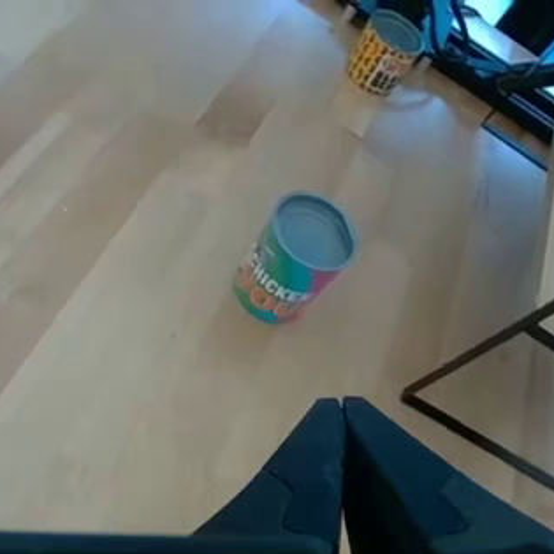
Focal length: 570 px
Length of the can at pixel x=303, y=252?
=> 10.1 cm
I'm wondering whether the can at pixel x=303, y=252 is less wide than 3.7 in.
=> yep
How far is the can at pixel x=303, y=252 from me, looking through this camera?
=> 38.8 cm
